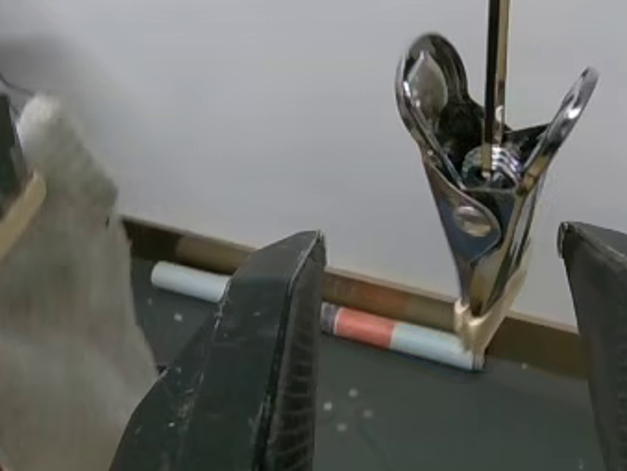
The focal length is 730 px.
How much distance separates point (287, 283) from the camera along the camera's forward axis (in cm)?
8.3

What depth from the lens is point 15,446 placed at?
7.16 inches

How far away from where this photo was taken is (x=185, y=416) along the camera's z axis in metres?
0.069

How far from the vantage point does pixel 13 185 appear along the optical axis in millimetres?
173

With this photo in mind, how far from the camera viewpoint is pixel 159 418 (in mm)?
70

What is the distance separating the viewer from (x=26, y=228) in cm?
18.1
